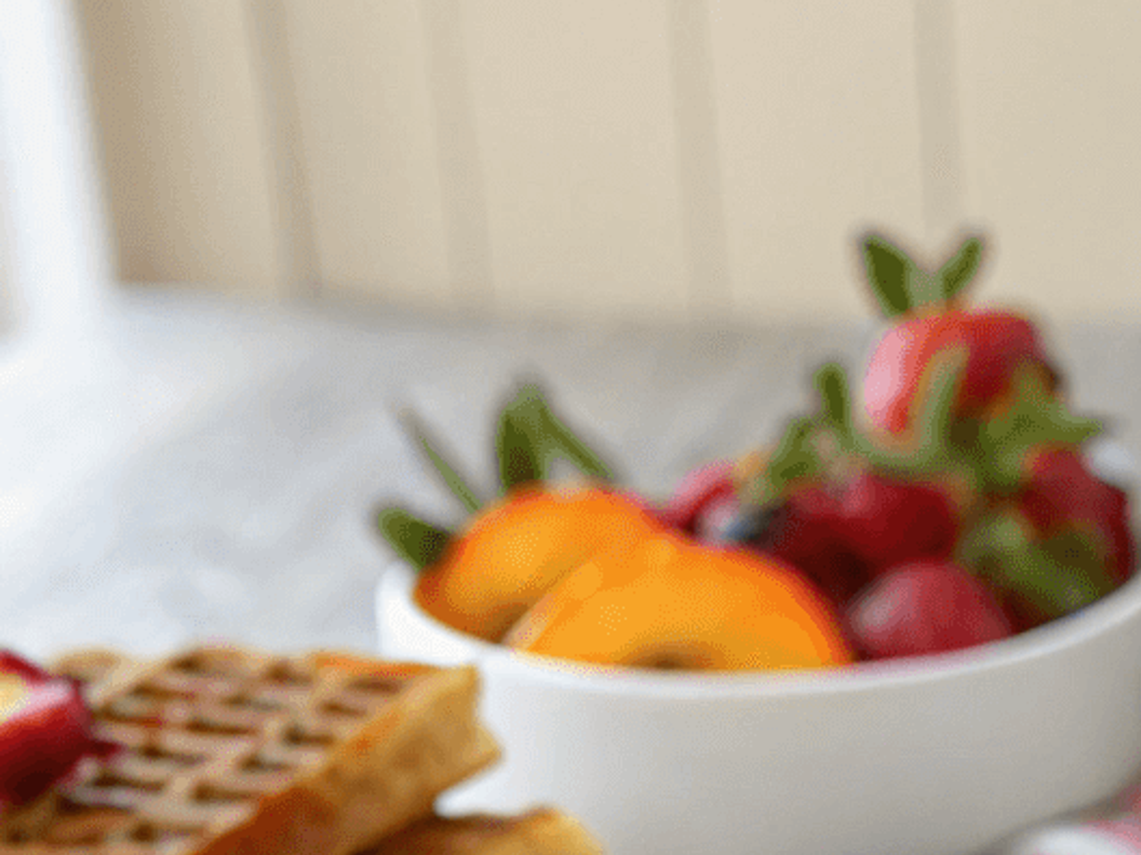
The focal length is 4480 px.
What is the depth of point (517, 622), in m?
0.94
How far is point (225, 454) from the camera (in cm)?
120.4
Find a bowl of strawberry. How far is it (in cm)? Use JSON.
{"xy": [809, 609], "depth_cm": 91.8}
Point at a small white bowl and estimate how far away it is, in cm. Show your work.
Position in the image: (815, 739)
Opposite edges: (450, 797), (1139, 717)
Apparent size = sqrt((1139 - 450)**2 + (797 - 717)**2) = 694 px
Real size ~ 14.2 cm
Distance from the camera = focal length * real size / apparent size = 4480 * 14.2 / 694 = 91.7 cm
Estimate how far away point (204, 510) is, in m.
1.15
